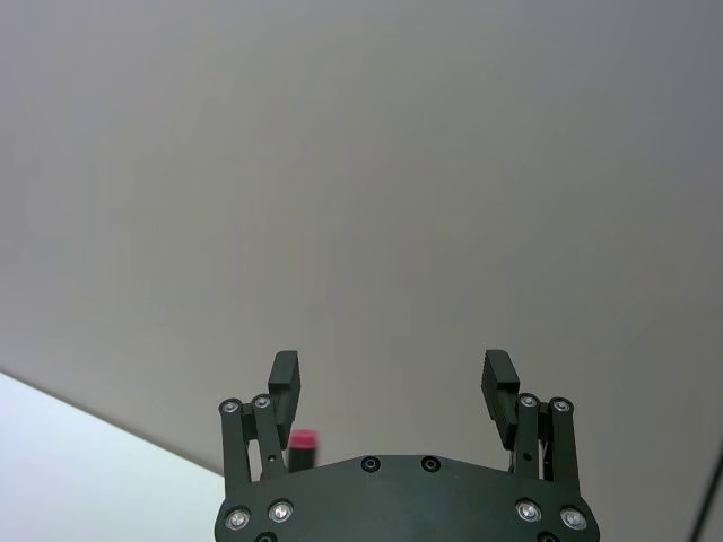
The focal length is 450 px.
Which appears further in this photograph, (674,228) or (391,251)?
(391,251)

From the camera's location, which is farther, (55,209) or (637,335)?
(55,209)

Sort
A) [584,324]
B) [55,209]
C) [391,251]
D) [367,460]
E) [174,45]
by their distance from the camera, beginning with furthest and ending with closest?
[55,209] > [174,45] > [391,251] > [584,324] > [367,460]

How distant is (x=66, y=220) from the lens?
1.305 feet

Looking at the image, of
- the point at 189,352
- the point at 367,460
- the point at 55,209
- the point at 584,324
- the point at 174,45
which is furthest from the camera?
the point at 55,209

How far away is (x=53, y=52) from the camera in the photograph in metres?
0.358

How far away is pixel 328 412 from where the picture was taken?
1.060ft

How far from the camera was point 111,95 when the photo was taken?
1.126 feet

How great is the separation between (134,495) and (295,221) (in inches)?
10.08

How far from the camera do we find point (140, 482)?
14.22 inches

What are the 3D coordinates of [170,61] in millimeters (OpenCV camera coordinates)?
(-138, -149, 313)

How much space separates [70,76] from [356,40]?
255 millimetres

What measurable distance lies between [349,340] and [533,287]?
0.124m

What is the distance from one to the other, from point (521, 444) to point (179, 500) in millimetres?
315

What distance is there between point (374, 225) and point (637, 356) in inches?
6.40

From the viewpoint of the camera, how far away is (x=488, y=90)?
0.233m

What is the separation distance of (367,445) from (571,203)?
20.9 centimetres

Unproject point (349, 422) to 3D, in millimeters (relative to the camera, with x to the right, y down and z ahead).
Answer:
(-10, 109, 318)

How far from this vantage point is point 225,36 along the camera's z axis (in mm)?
291

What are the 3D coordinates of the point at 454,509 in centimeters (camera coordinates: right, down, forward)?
(2.2, 5.8, 10.6)

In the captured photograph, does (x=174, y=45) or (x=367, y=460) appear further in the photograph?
(x=174, y=45)

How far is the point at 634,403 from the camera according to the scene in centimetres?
23.8

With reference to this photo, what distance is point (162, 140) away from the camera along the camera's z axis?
0.332 meters
